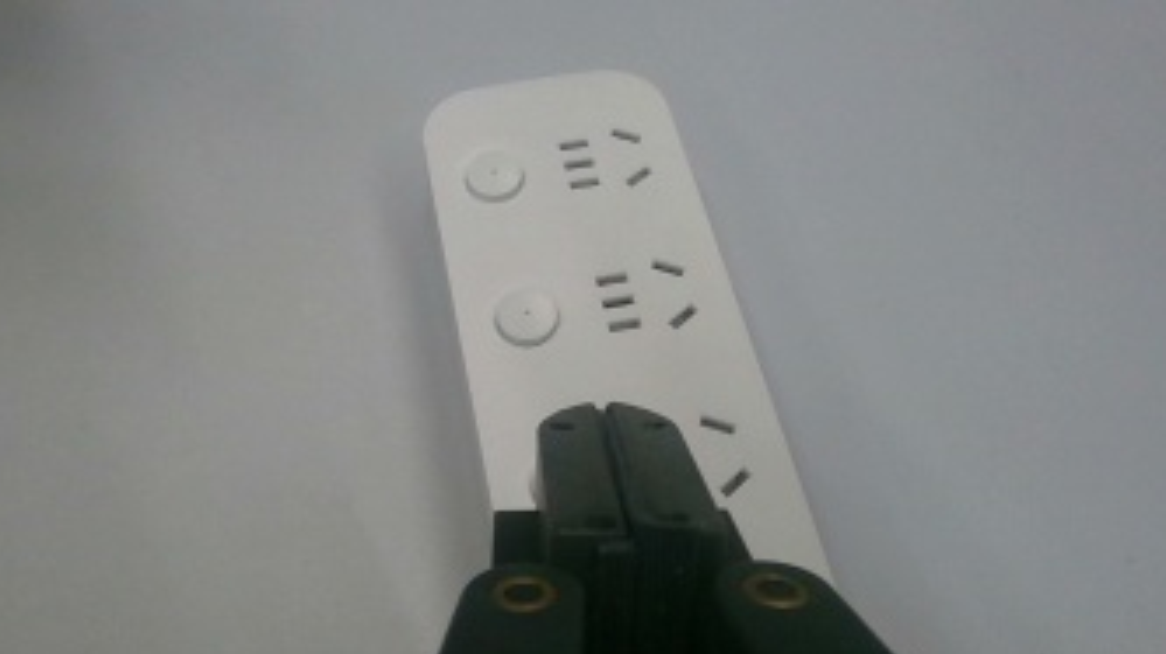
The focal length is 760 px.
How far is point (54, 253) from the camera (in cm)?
22.3
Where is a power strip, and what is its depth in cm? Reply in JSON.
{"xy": [593, 295], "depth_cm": 18.3}
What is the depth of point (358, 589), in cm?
18.7
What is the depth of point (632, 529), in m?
0.07
